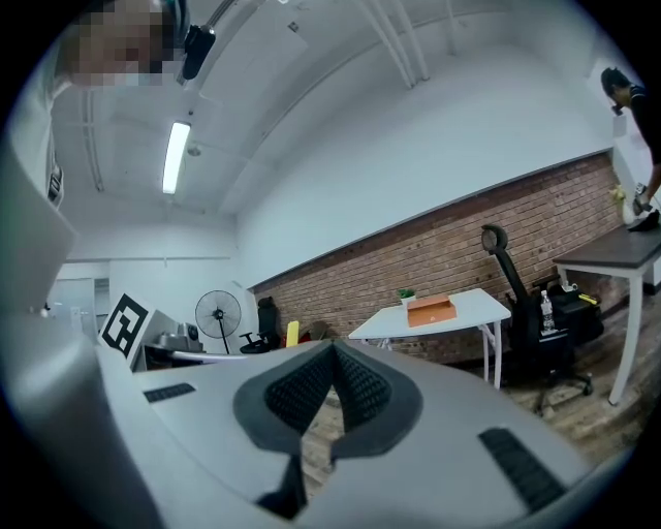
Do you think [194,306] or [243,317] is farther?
[243,317]

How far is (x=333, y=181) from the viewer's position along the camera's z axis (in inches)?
65.12

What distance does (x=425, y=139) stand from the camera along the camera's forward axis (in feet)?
3.462

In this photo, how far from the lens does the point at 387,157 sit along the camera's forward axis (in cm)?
127.3

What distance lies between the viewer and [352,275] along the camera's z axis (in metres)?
1.697

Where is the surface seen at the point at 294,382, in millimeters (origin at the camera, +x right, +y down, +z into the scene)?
(-17, 56, 62)

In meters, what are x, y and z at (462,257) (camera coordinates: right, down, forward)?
(1.064, -0.052, 1.062)

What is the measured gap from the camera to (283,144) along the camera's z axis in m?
1.981

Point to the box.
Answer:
[431, 309]

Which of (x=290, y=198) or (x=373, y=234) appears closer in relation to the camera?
(x=373, y=234)

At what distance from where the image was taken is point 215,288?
2.707 metres

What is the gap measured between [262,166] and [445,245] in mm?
2840

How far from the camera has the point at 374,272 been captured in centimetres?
154.2

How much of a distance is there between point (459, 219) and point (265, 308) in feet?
9.668

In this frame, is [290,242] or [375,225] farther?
[290,242]

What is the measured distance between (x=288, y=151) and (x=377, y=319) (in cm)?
265.3

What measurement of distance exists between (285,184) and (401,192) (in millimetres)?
1714

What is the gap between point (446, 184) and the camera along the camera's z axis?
1002 mm
